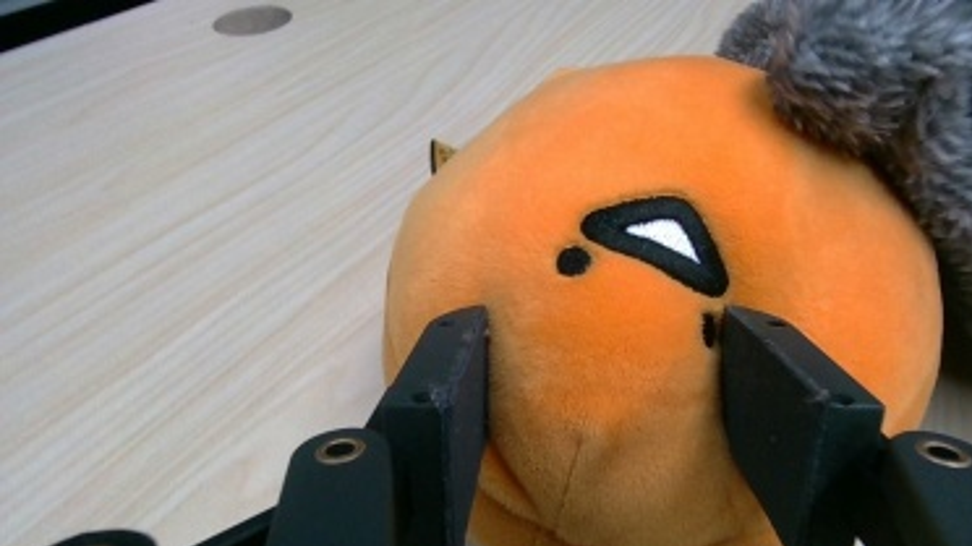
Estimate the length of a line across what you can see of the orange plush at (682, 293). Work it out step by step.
Actual span ~ 11.0 cm
Edges: (473, 532), (814, 143)
Apparent span = sqrt((814 - 473)**2 + (532 - 143)**2) = 517 px
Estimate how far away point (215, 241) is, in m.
0.231
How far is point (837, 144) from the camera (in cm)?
12.9
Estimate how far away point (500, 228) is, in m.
0.104
